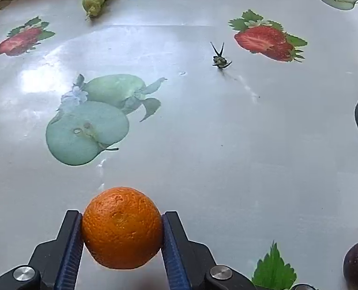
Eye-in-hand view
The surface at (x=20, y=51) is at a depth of 26.6cm.
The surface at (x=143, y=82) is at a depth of 22.2cm.
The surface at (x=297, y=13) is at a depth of 29.2cm.
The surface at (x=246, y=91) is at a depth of 21.2cm.
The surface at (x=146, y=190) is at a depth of 16.4cm.
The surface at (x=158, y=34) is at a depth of 26.4cm.
